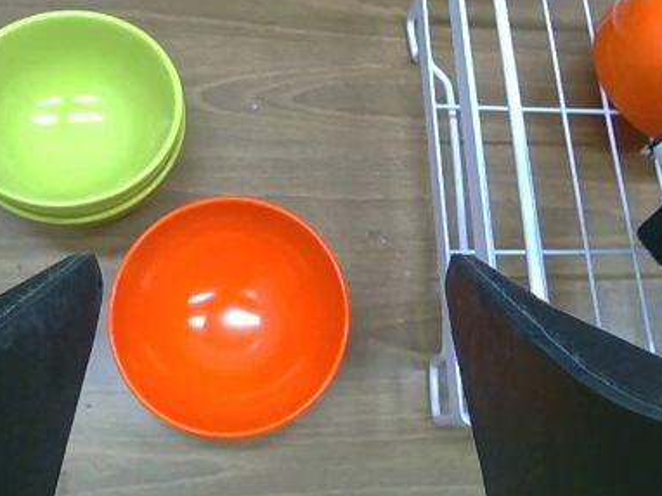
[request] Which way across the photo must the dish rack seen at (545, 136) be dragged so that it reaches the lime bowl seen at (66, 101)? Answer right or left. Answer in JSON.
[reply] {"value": "left"}
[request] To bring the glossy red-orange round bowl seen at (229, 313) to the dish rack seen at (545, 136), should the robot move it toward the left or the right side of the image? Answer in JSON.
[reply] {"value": "right"}
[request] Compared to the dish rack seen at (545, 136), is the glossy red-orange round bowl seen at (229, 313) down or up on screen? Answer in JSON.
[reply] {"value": "down"}
